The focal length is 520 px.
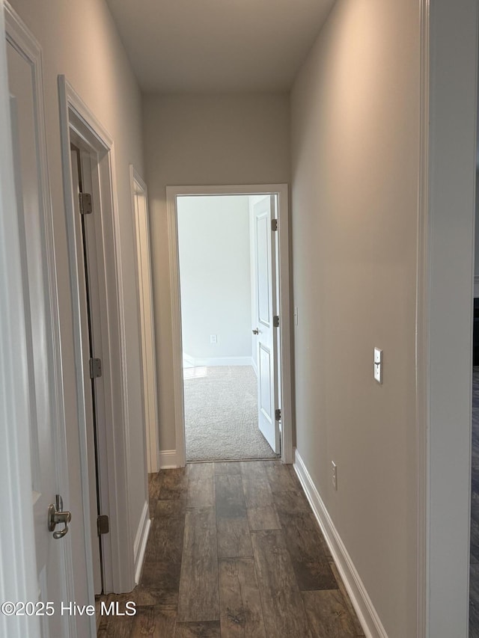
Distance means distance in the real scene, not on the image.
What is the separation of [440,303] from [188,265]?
6537 mm

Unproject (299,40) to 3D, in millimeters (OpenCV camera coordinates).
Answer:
(321, -1508, 2795)

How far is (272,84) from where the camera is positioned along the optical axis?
137 inches

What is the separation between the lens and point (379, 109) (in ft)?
5.90

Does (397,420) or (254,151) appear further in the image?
(254,151)

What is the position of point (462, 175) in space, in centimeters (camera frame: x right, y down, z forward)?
(59, -38, 137)

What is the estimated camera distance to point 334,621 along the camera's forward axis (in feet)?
6.91

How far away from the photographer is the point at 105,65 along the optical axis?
223cm

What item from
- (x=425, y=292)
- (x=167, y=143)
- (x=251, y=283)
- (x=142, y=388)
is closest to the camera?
(x=425, y=292)

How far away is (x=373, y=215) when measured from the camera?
1896 millimetres

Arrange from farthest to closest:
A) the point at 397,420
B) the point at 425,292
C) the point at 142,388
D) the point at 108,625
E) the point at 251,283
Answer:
the point at 251,283 → the point at 142,388 → the point at 108,625 → the point at 397,420 → the point at 425,292

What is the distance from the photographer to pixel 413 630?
1.59 m

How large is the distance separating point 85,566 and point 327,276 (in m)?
1.71

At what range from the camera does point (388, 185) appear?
1.73 meters

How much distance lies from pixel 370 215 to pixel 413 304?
1.75 ft

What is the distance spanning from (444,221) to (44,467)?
1184mm

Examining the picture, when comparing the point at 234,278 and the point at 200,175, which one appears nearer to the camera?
the point at 200,175

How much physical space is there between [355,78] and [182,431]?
2.69 m

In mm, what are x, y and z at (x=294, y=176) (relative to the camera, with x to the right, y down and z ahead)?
(382, -992, 3590)

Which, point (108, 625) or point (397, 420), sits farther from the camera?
point (108, 625)

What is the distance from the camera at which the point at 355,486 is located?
2230 millimetres

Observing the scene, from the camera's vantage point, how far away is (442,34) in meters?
1.33

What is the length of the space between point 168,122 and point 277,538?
2.80 m
